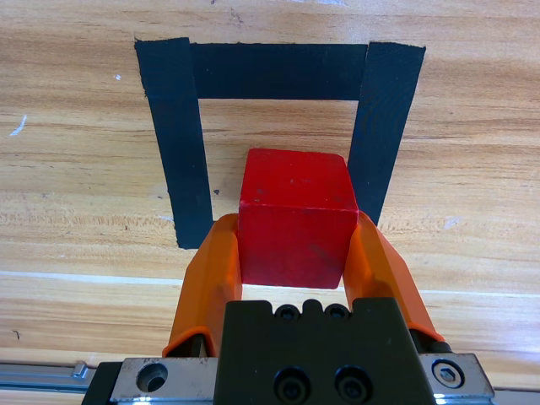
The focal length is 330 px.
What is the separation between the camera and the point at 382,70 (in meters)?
0.120

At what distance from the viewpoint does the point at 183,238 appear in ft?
0.578

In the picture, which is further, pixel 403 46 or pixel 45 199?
pixel 45 199

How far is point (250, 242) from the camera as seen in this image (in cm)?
12.3

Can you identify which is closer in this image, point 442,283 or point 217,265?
point 217,265

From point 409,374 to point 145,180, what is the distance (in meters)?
0.132

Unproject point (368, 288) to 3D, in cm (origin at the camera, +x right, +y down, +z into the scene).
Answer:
(3.1, 2.6, 10.4)

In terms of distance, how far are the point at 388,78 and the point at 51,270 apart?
0.210 metres

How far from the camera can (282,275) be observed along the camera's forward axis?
134 mm

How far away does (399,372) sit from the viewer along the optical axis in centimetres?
6.6

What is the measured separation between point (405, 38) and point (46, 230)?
19.3cm

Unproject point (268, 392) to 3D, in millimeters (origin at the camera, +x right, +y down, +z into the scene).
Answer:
(0, 36, 62)

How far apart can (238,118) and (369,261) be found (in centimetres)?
7.5

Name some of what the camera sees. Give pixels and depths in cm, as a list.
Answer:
- red cube (296, 216): 11.5 cm
- tape square (176, 144): 14.3 cm

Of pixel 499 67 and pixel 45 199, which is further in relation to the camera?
pixel 45 199

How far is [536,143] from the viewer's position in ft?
0.437

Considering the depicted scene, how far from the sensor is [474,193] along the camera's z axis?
0.491ft

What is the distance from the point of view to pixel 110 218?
17.0 cm
